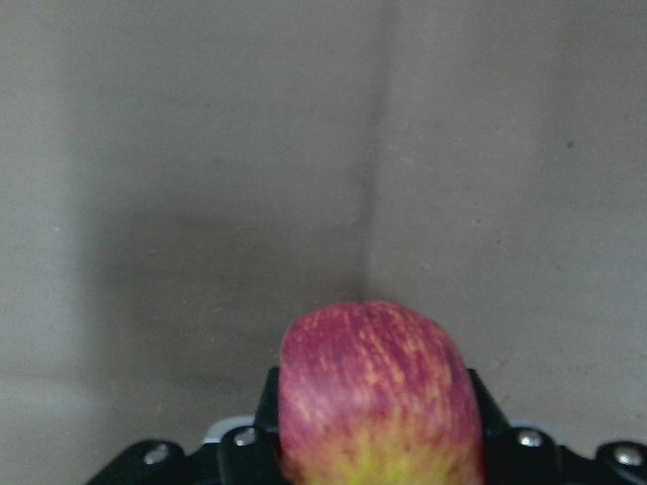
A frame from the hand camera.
Please estimate how far point column 403, row 394 lies from point column 91, row 305. (Unit: centimeters) 11.4 centimetres
Say whether point column 326, row 430 is located less than 5.1 centimetres from the camera that shot this. no
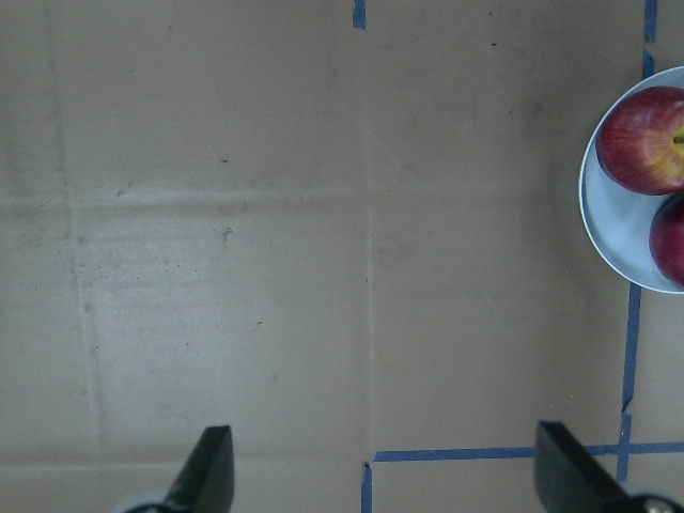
Please estimate how far point column 348, row 288 lies from point column 519, row 346. (Unit: centimeters) 16.0 centimetres
Say whether point column 440, row 218 is located less than 62 centimetres from the camera that shot this. yes
